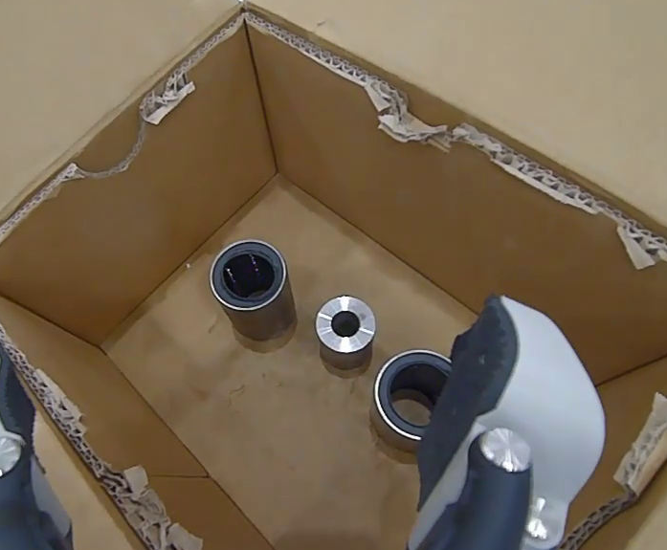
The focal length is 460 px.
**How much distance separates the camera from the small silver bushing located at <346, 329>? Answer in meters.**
0.309

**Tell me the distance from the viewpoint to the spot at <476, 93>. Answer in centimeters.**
22.7

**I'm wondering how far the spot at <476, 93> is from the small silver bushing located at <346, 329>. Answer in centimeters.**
15.8

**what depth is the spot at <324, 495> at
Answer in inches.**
11.7

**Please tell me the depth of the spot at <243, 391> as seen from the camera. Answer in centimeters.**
32.8

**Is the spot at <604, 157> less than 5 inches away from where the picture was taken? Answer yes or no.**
No

